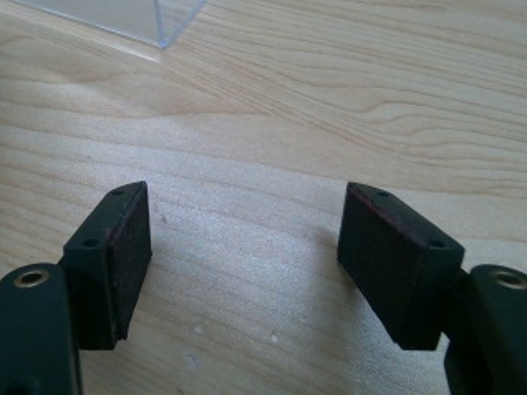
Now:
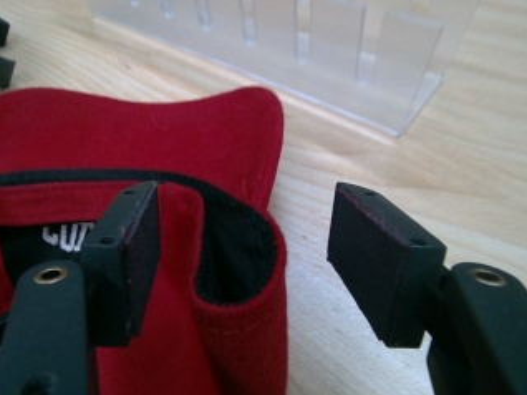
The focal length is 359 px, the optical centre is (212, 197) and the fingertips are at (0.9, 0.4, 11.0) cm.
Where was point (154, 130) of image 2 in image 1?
out of view
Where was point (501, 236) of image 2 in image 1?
[281, 163]
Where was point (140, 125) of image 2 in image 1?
out of view
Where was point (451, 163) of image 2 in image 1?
[227, 75]
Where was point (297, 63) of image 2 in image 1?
out of view
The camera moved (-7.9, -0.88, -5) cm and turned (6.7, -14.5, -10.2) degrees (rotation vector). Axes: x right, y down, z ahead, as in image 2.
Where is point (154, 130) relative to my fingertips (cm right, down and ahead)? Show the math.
In image 1: out of view, so can't triangulate
Depth by eye ≈ 21.8 cm
Right of the camera = (x − centre x) × depth ÷ focal length = (154 − 212) × 21.8 ÷ 359 = -3.5 cm
Down from the camera = (y − centre y) × depth ÷ focal length = (130 − 197) × 21.8 ÷ 359 = -4.1 cm
Offset = (right, down, depth) − fingertips = (-3.5, -4.1, 21.8) − (0.9, 0.4, 11.0) = (-4.4, -4.5, 10.8) cm
Between the fingers? no
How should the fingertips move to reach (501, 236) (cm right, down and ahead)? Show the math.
In image 1: (281, 163)
Lens distortion: small
Corrected for the turn = (281, 163) rotated by (-6.7, 14.5, 10.2) degrees = (383, 226)
Disparity in x = 383 − 501 = -118 px
Pixels from centre = 383 − 212 = 171 px
Depth = (focal length × move right − pixels from centre × move ahead) ÷ disparity = (359 × (-7.9) − 171 × (-5)) ÷ (-118) = (-2836.1 − (-855)) ÷ (-118) = -1981.1 ÷ (-118) = 16.8 cm
Right of the camera ≈ 13.7 cm
Down from the camera ≈ 1.8 cm
Offset = (right, down, depth) − fingertips = (13.7, 1.8, 16.8) − (0.9, 0.4, 11.0) = (12.8, 1.4, 5.8) cm
Between the fingers? no
